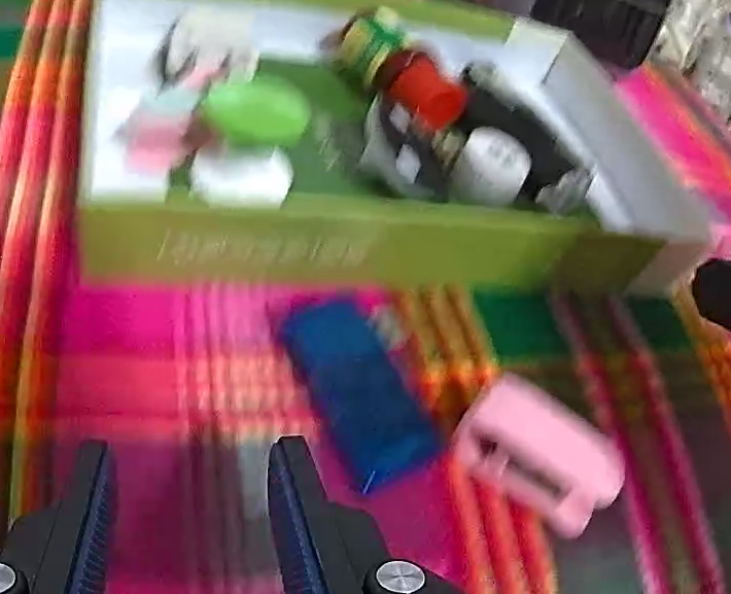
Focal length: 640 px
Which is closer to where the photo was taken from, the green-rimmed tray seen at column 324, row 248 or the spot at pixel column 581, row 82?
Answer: It looks like the green-rimmed tray seen at column 324, row 248 is nearer.
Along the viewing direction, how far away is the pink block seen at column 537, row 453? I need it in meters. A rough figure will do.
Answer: It's about 0.16m away.
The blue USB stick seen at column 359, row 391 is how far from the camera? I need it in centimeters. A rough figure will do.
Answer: Estimated at 16cm.
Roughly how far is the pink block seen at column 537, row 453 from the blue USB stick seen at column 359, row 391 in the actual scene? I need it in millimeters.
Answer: They're about 49mm apart.
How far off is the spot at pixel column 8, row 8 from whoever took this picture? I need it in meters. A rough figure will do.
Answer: Its depth is about 0.24m.
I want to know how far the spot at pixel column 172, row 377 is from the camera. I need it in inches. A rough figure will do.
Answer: Approximately 6in.
